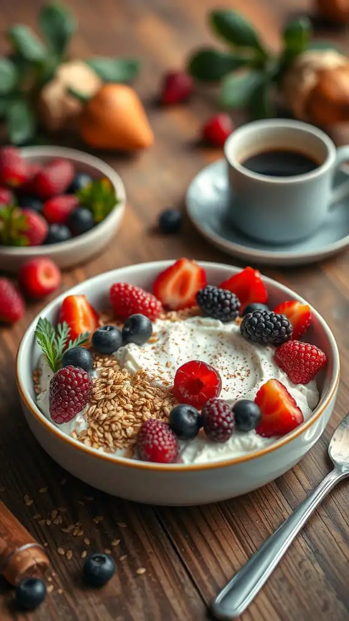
What distance is the cottage cheese from the camera at? Use a full sentence. -> The distance between the lens and the cottage cheese is 59.1cm.
Need depth of point x=277, y=424 from the camera. Use a full sentence. -> From the lens, point x=277, y=424 is about 54.2cm away.
So which is further, point x=348, y=377 or the strawberry slice at pixel x=277, y=410? Use a full sentence. -> Between point x=348, y=377 and the strawberry slice at pixel x=277, y=410, the more distant from the lens is point x=348, y=377.
What distance separates the white ceramic bowl at pixel x=176, y=474 from the camera? Use a full sentence. -> In this image, the depth of the white ceramic bowl at pixel x=176, y=474 is roughly 51.7cm.
How much distance separates the camera from the bowl of berries at pixel x=178, y=380? Use a full sentence. -> The depth at the bowl of berries at pixel x=178, y=380 is 56.0cm.
